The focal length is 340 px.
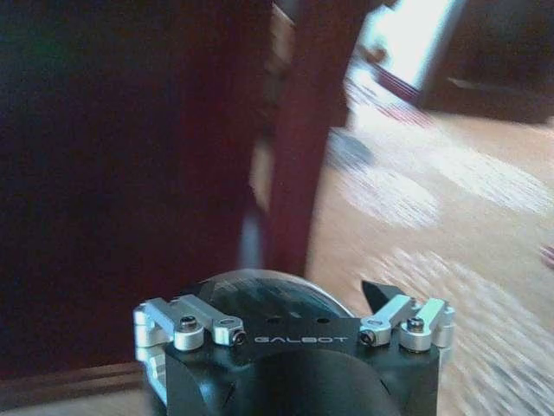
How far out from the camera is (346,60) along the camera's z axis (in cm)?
34.7
